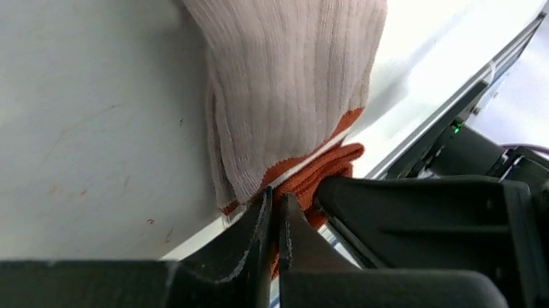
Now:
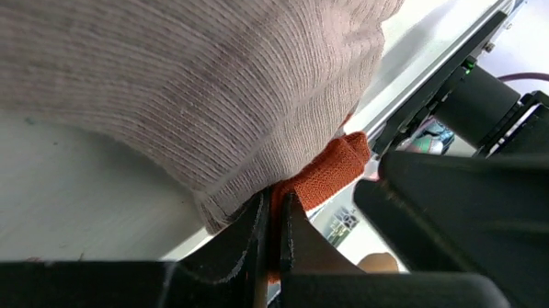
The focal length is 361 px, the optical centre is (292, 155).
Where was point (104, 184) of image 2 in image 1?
[195, 174]
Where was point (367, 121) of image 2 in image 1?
[369, 169]
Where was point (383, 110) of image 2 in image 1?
[383, 159]
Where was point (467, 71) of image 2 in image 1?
[456, 129]
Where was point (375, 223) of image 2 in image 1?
moved
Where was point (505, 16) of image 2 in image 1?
[486, 85]
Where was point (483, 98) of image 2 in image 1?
[472, 153]
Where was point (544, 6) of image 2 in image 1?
[525, 77]
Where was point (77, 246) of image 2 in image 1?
[169, 222]
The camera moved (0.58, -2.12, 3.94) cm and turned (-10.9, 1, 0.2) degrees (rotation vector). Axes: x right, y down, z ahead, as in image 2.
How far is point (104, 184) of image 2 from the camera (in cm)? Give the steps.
Same point in image 1: (195, 174)
Lens distortion: small
Without the rotation = (195, 174) rotated by (10.9, -1, -0.2) degrees = (187, 105)
Disparity in x = 187 − 104 = 83 px
Pixels from centre = 187 − 292 = -105 px
Depth = (focal length × move right − pixels from centre × move ahead) / disparity = (361 × 0.58 − (-105) × 3.94) / 83 = (209.38 − (-413.7)) / 83 = 623.08 / 83 = 7.5 cm
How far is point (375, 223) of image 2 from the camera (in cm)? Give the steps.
Same point in image 1: it moved, so can't triangulate
Depth by eye ≈ 15.9 cm
